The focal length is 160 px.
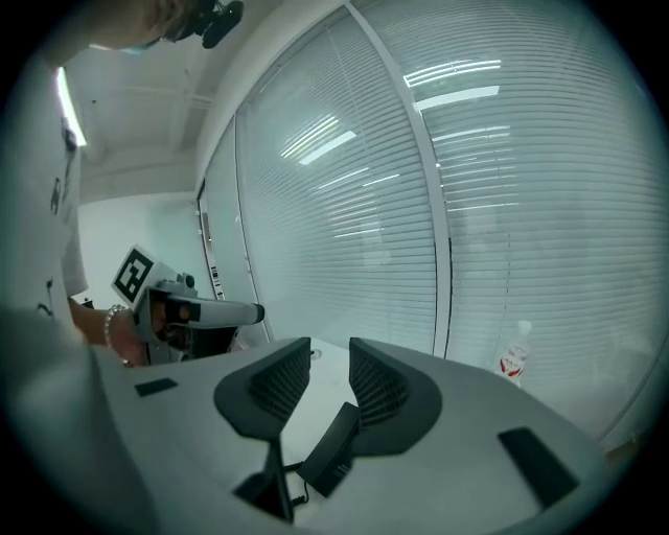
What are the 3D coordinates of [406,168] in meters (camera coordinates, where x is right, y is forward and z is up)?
(0.200, 0.382, 0.269)

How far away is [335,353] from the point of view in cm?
58.9

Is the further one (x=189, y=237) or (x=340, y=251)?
(x=189, y=237)

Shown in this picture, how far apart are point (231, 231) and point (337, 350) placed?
119.1cm

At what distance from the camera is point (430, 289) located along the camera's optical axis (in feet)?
1.362

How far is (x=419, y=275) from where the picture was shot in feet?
1.399

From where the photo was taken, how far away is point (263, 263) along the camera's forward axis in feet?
3.010

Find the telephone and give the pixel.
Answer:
(331, 451)

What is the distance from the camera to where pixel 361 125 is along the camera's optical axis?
1.372 feet

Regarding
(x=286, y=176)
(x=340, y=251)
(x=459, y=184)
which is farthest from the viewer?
(x=286, y=176)

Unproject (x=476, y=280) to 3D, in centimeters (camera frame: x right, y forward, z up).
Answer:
(36.8, 33.0, -4.2)

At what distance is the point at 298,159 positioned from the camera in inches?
23.61

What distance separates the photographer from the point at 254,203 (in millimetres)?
863

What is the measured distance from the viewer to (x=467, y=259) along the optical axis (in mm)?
336

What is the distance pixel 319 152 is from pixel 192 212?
9.738 ft

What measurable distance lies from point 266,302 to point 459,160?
3.852ft

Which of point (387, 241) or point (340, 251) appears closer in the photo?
point (387, 241)

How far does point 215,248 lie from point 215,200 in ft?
1.805
